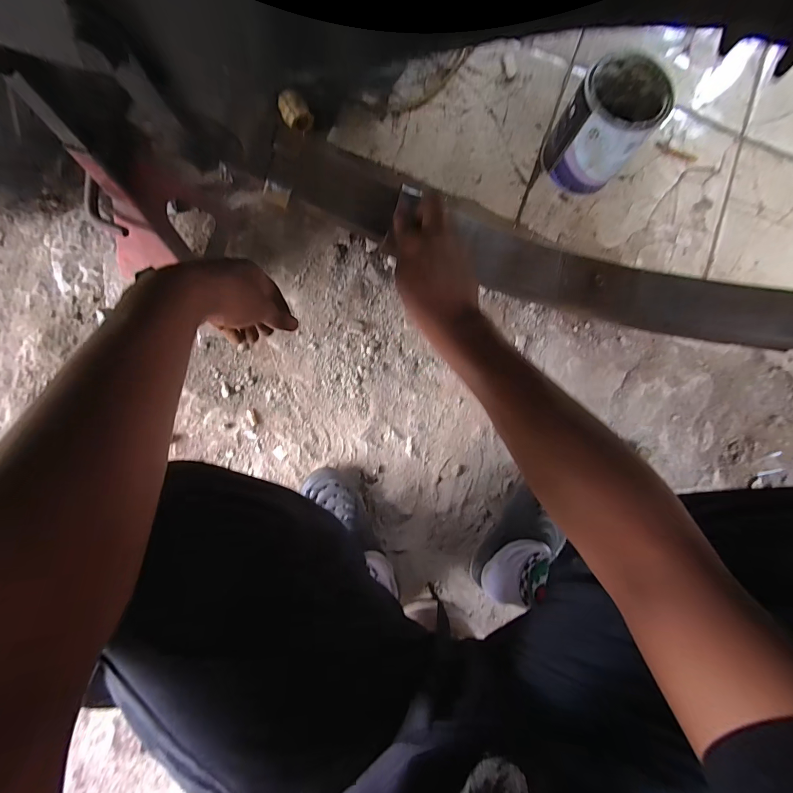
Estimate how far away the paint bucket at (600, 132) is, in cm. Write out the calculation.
Edges: (657, 62), (551, 179)
Actual size ≈ 28.4 cm
Apparent size = √((657 − 551)² + (179 − 62)²) = 158 px
Focal length ≈ 350 px
Depth = focal length × actual size ÷ apparent size = 350 × 28.4 ÷ 158 = 62.9 cm
